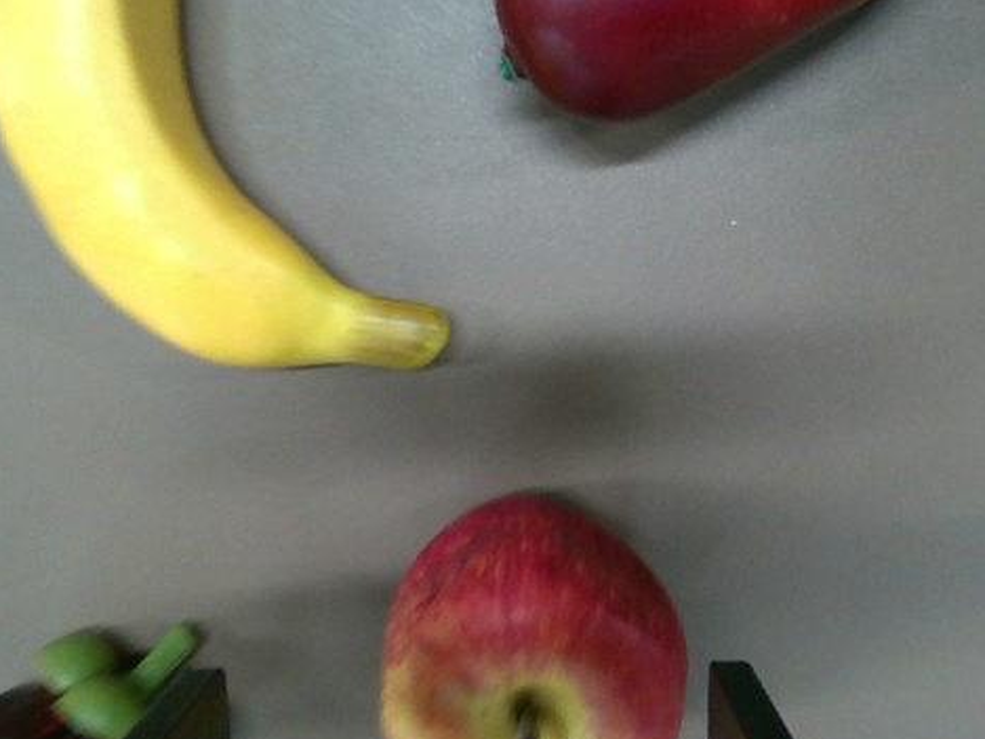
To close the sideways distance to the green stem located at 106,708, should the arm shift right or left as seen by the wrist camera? Left.
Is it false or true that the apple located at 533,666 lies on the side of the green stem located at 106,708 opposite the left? True.
